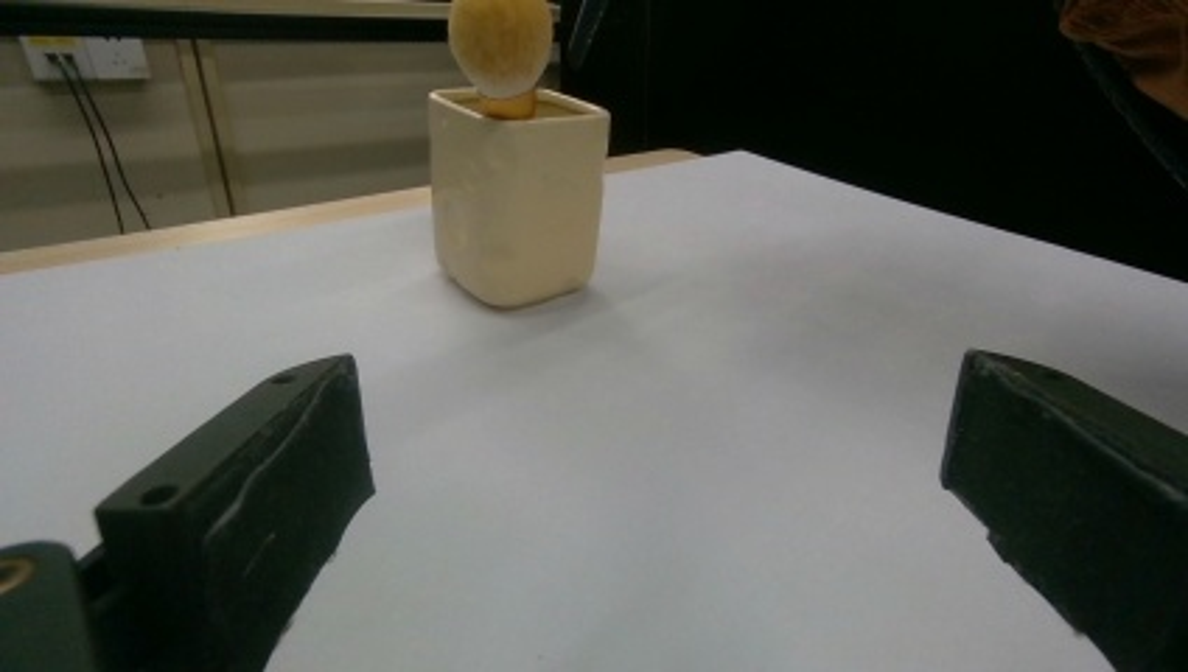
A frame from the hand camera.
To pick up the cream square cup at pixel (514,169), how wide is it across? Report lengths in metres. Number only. 0.096
